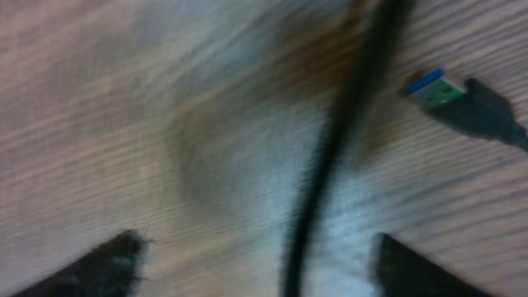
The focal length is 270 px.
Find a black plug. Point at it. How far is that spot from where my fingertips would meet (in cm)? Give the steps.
Where the fingertips would meet: at (260, 245), depth: about 9.5 cm
Black plug: at (470, 107), depth: about 9.6 cm
Ahead = object depth - fingertip depth = 9.6 - 9.5 = 0.1 cm
Right of the fingertips: about 7.6 cm
Down from the fingertips: about -4.9 cm
Distance = sqrt(ahead^2 + right^2 + down^2) = sqrt(0.1^2 + 7.6^2 + (-4.9)^2) = 9.0 cm
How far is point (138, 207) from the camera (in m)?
0.142
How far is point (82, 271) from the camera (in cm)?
6.4
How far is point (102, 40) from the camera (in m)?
0.105
